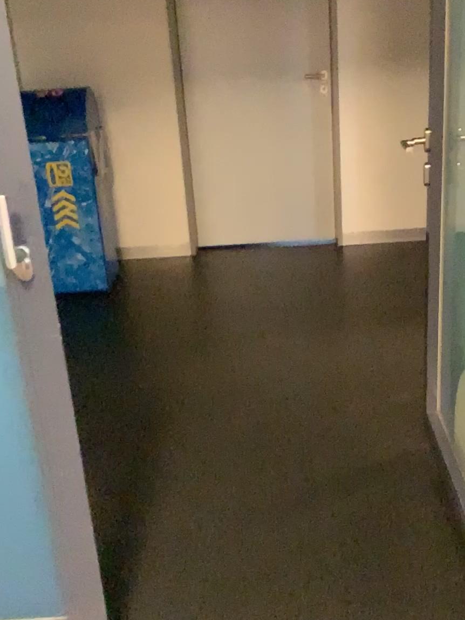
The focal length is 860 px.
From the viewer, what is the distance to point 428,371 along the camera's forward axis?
2.89m

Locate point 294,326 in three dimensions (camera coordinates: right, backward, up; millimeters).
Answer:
(301, -4139, -83)

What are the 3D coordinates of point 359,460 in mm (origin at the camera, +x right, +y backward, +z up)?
(432, -2904, -511)

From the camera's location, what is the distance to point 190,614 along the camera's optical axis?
2173 millimetres

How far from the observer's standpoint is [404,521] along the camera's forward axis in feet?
8.30

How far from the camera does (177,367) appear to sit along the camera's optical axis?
148 inches

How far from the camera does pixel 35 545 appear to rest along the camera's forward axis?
1.99 metres

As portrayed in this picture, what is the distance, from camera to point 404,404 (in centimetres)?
328

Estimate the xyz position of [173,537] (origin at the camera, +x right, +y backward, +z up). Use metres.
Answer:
(-0.17, -2.55, -0.68)

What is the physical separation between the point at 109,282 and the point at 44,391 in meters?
3.17

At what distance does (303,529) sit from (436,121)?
126 cm

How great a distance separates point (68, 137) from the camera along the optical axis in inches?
183

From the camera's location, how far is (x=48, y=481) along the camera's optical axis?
6.13ft

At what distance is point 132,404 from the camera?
3.46m
